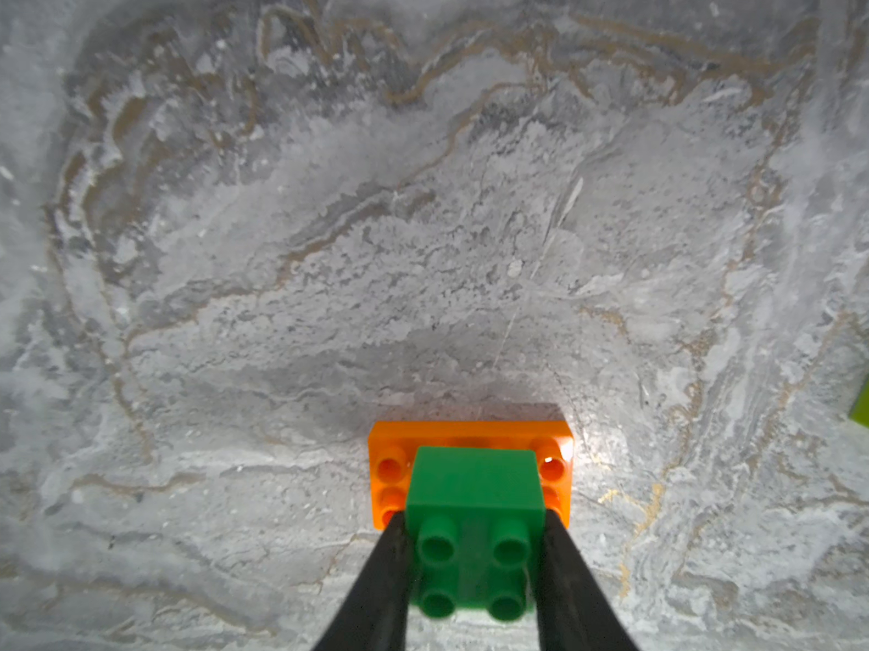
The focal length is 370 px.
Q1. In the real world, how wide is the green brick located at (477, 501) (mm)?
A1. 30 mm

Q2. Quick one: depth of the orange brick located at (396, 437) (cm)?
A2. The camera is 11.2 cm from the orange brick located at (396, 437).

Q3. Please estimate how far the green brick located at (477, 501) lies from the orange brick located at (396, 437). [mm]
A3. Close to 39 mm.

